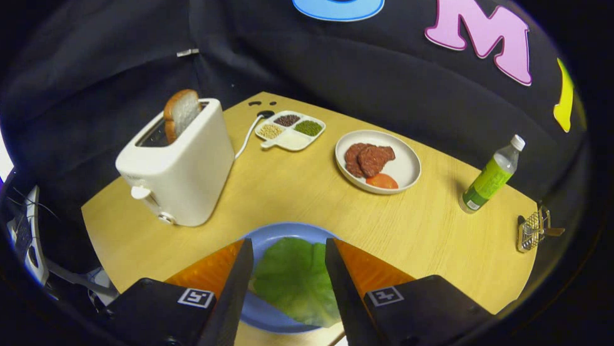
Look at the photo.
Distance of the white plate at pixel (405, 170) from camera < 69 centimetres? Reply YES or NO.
YES.
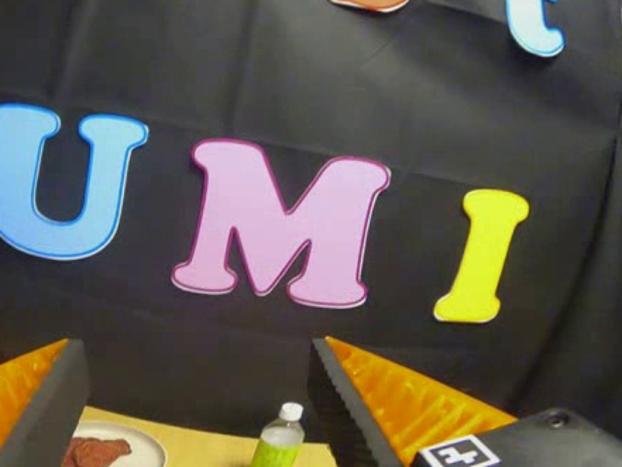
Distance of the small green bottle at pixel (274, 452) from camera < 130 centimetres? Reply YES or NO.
YES.
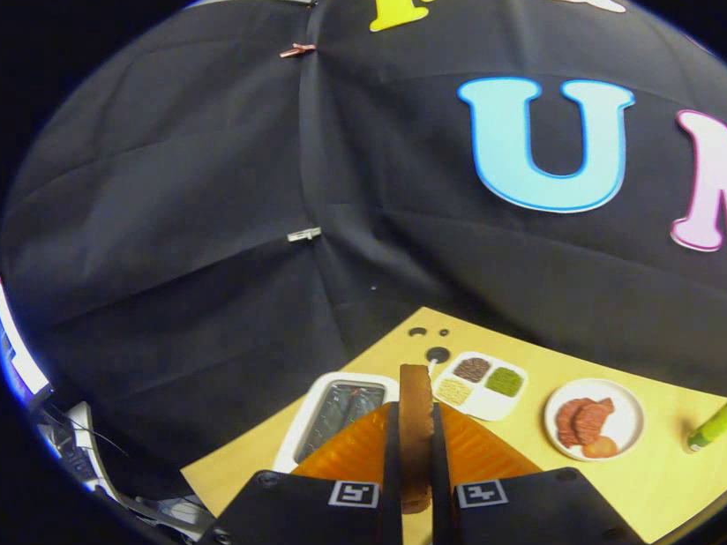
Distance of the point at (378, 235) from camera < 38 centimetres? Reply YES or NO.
NO.
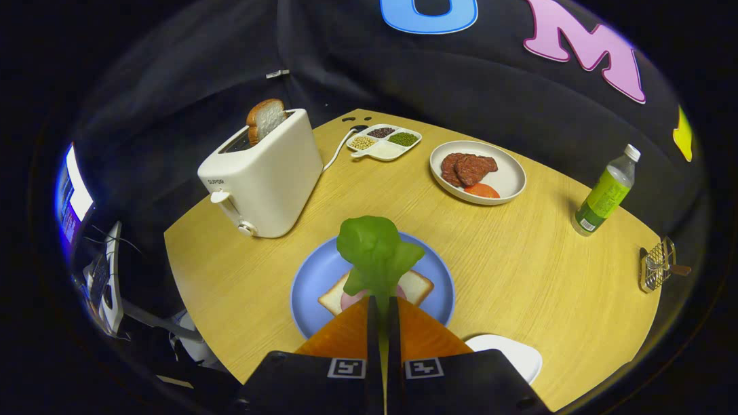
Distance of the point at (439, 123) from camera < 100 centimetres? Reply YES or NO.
YES.
